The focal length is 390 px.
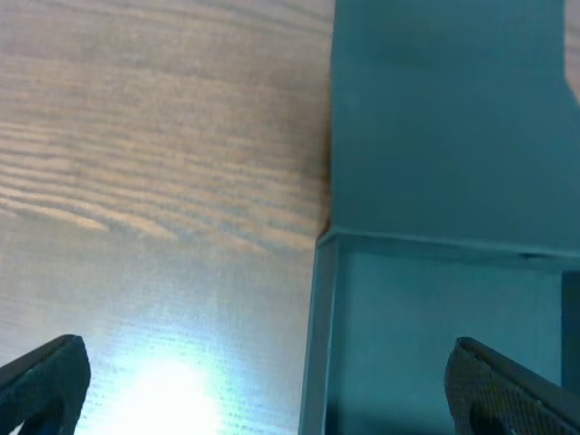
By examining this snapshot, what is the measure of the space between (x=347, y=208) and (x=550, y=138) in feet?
0.578

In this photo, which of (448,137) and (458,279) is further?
(458,279)

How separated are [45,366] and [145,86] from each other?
1.011 ft

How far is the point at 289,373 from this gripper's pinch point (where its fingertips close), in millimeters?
231

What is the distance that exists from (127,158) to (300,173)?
14.7 centimetres

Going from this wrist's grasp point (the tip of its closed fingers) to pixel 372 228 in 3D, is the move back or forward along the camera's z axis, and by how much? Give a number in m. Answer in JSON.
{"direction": "forward", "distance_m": 0.150}

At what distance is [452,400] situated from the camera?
0.313 feet

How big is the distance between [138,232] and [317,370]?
0.582ft

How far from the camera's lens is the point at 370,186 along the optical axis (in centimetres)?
26.4

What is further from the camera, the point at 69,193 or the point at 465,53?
the point at 465,53

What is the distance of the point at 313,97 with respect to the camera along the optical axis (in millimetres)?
341

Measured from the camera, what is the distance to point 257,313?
12.33 inches

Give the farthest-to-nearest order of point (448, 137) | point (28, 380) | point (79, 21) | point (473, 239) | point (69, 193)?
point (79, 21) → point (69, 193) → point (448, 137) → point (473, 239) → point (28, 380)

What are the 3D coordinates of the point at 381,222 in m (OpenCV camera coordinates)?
(0.056, 0.003, 0.248)

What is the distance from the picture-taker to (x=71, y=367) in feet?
0.281

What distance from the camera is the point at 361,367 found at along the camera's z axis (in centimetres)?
31.0

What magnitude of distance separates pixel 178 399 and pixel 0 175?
0.240 meters

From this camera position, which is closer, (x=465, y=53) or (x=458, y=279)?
(x=458, y=279)

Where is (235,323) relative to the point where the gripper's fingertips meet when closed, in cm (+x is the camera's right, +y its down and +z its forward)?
(-3.7, 5.1, 21.6)

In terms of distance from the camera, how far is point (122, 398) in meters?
0.299

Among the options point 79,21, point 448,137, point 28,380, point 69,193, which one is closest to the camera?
point 28,380

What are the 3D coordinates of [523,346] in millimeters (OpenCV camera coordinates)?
(183, 101, 319)

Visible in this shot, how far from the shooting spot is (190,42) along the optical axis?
344 mm

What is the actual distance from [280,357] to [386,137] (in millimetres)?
187

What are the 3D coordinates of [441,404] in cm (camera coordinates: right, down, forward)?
(11.7, 14.5, 31.0)

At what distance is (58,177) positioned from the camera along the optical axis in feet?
1.050

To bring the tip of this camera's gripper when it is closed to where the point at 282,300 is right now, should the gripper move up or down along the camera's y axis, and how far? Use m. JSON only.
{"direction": "down", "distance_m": 0.033}
